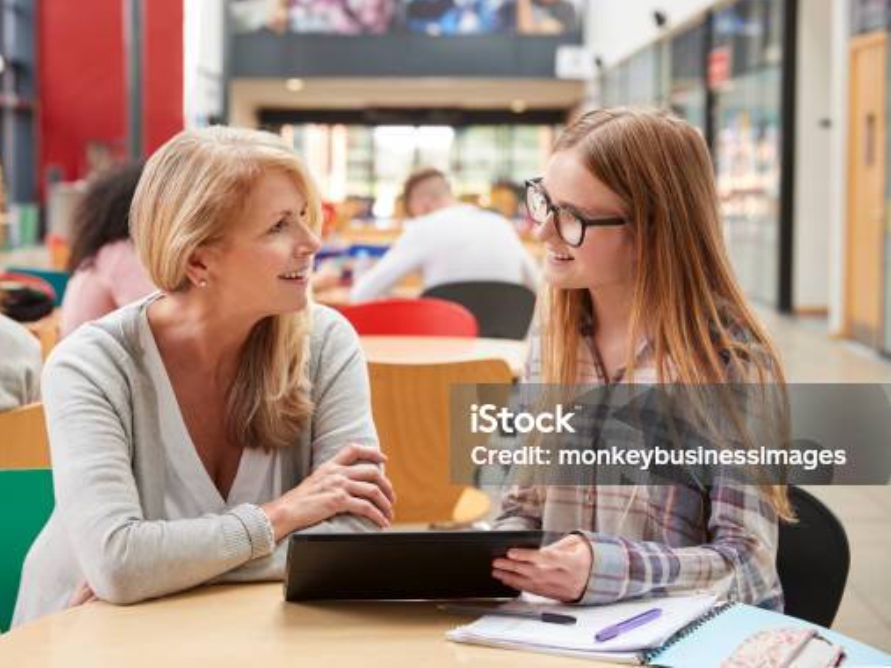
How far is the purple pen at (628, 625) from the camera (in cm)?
159.1
